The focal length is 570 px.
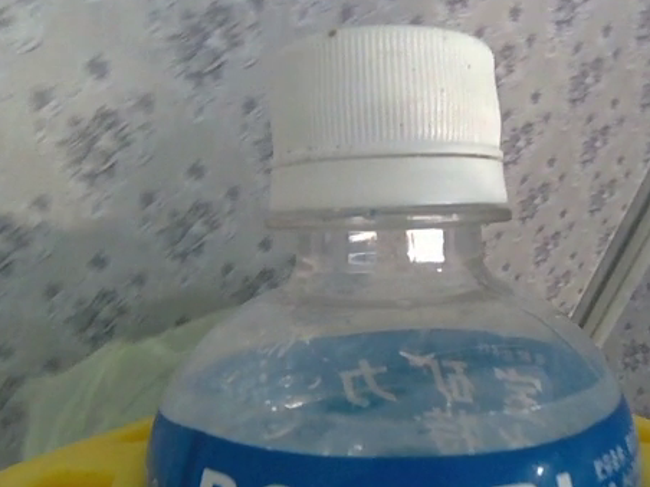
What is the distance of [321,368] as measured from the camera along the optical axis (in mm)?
65

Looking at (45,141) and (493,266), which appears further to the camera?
(493,266)

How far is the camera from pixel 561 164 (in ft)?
1.789

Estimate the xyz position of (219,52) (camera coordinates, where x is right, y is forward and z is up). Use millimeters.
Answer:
(-62, 337, 113)

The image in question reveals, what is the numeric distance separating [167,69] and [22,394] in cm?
25.2

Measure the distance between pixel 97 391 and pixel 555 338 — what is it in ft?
0.799

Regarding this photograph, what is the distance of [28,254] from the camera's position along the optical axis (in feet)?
1.177

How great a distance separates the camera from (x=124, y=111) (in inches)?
13.14

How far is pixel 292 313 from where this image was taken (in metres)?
0.075

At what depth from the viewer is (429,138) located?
2.94 inches

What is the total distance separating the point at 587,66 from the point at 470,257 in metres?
0.483

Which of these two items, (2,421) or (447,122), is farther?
(2,421)

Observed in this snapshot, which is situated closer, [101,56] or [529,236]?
[101,56]

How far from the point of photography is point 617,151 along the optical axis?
1.900 ft

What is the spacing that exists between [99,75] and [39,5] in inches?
1.70

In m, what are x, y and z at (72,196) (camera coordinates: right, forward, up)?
(-0.149, 0.350, 0.028)

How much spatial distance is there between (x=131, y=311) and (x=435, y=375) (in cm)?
38.5

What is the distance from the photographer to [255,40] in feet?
1.124

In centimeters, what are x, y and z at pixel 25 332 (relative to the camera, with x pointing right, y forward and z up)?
(-19.4, 38.9, -5.8)

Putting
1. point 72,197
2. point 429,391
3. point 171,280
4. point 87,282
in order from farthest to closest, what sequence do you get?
1. point 171,280
2. point 87,282
3. point 72,197
4. point 429,391

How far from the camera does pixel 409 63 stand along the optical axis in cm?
7.5

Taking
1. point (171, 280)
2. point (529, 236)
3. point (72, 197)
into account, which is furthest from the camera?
point (529, 236)

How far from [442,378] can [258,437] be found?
0.021 meters
